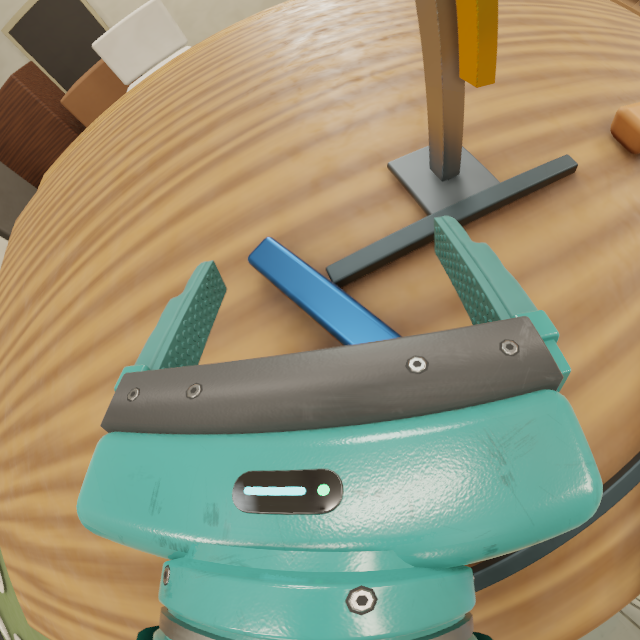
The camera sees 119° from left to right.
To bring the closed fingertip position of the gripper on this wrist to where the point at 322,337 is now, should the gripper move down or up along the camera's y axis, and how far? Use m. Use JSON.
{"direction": "down", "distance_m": 0.044}

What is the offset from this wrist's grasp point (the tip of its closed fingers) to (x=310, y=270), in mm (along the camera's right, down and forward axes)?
(-8, 1, 48)

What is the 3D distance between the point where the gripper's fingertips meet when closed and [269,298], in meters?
0.089

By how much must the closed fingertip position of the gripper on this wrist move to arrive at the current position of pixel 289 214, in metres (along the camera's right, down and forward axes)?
(-0.027, -0.056, 0.099)

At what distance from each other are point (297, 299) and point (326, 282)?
0.83 inches

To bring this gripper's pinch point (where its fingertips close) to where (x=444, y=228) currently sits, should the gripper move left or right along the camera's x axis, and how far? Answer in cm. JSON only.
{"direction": "right", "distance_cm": 5.3}

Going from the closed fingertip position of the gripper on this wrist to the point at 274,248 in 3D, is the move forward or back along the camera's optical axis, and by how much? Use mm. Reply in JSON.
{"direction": "forward", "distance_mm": 62}

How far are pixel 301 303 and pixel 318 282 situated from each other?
0.017 meters

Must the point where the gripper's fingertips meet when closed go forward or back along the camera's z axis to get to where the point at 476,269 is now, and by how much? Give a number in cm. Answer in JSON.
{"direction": "back", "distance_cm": 5.1}

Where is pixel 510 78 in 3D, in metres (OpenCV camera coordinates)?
(0.226, -0.287, 0.237)

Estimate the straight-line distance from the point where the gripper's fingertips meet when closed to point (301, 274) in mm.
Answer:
51

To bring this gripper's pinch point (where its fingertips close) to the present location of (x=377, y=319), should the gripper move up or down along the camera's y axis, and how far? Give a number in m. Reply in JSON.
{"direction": "down", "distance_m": 0.032}

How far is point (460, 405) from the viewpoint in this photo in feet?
0.168

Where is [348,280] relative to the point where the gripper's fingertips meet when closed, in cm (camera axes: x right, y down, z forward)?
(1.8, 0.6, 5.6)

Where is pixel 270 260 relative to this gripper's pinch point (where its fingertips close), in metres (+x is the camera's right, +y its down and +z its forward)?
(-0.036, -0.008, 0.059)

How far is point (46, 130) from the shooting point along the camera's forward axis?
1.834 meters

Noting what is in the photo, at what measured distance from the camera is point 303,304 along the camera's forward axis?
0.628 feet

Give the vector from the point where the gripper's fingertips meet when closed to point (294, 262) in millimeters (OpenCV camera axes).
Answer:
(-18, -5, 53)

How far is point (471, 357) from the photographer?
0.057 m

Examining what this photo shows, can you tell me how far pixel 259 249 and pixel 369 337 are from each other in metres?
0.102
